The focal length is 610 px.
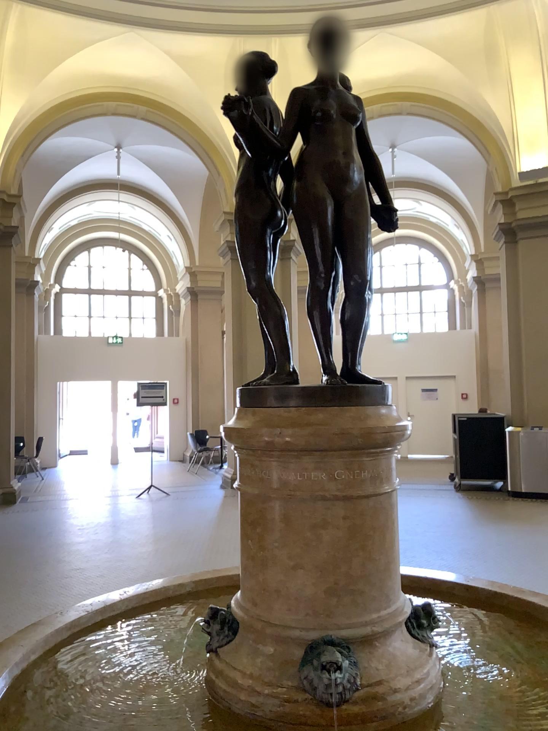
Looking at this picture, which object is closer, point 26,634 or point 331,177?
point 331,177

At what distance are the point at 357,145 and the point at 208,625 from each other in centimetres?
138

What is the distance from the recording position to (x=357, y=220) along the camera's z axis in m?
1.64

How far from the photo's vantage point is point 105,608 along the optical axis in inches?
86.2

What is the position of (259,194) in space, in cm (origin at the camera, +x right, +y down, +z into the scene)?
(-4, -47, 169)

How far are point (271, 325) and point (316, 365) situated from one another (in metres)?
0.18

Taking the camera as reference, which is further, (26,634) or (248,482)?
(26,634)

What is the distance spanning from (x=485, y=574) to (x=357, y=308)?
4.49 ft

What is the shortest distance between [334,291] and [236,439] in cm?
47

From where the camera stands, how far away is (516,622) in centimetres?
219

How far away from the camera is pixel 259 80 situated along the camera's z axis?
1.76m

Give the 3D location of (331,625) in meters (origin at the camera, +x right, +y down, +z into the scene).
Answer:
(0.14, 0.64, 1.50)

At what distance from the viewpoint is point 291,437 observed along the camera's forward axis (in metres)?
1.50

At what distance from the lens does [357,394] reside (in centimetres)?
157

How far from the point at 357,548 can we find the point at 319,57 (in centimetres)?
128

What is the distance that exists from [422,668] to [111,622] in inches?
46.6

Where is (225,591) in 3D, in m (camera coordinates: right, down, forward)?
(-0.20, 0.92, 2.46)

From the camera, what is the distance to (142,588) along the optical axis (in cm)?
235

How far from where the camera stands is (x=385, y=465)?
5.28 ft

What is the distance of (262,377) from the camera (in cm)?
168
